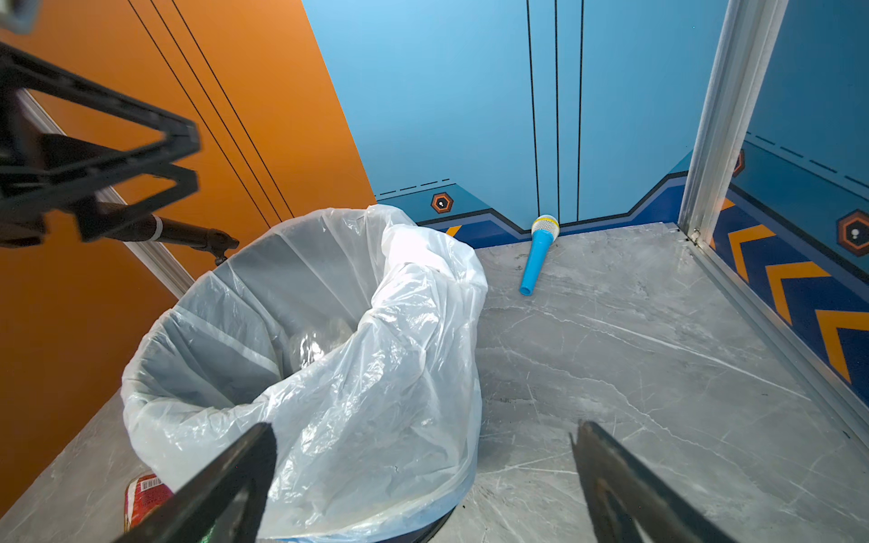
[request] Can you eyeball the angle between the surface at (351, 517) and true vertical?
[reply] 4 deg.
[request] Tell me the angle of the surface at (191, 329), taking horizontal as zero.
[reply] 69 deg.
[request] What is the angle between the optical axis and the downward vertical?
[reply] 53 deg.
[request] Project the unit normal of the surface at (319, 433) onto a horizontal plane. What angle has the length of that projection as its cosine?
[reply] 38 deg.
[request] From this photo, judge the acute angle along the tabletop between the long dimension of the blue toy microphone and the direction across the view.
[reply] 66 deg.
